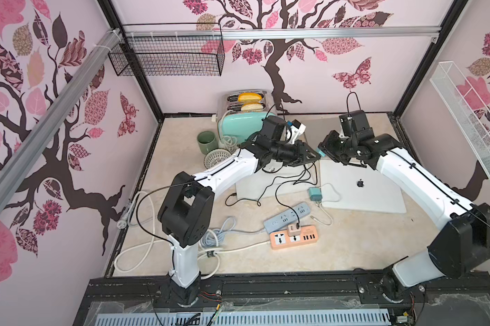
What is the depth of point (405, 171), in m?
0.52
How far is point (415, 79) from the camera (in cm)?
109.3
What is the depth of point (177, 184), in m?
0.51
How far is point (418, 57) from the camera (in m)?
1.05
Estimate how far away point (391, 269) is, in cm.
66.0
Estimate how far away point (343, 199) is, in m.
0.93
